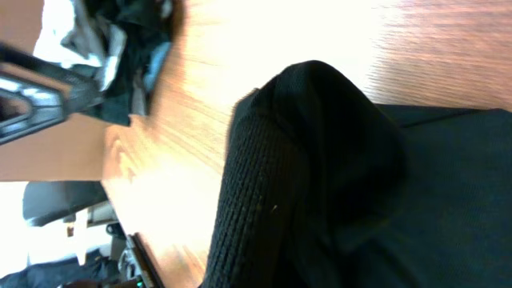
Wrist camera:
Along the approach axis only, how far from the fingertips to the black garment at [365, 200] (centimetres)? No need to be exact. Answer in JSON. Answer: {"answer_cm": 6}
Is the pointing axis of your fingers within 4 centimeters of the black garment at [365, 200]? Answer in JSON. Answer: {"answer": false}
